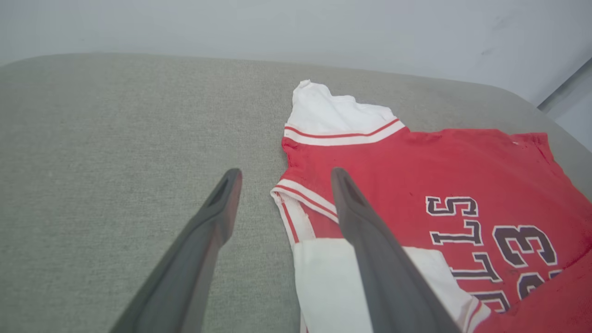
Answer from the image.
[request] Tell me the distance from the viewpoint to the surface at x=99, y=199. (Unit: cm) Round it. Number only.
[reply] 19
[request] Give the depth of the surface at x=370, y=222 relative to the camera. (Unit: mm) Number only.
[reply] 74
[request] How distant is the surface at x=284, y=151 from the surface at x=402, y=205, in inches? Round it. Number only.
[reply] 5
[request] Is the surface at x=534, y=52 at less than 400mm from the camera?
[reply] no
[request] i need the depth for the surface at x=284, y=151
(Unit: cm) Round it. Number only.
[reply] 26
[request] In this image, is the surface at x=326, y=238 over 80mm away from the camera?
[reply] yes
